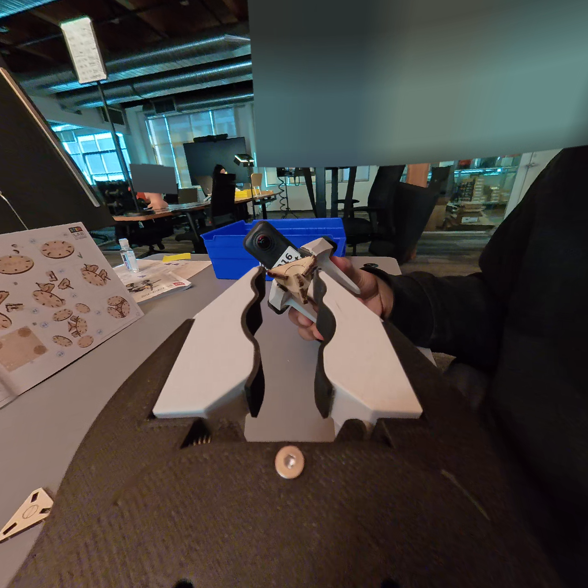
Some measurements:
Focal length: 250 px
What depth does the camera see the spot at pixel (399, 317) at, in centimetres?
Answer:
29.6 centimetres
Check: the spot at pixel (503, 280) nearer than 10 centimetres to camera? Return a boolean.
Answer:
False
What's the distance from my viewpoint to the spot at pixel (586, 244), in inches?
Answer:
7.1 inches
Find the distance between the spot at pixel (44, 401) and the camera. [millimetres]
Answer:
260 millimetres
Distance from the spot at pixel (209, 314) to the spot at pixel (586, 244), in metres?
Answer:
0.264 metres
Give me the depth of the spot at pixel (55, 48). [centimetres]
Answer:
398.5 centimetres
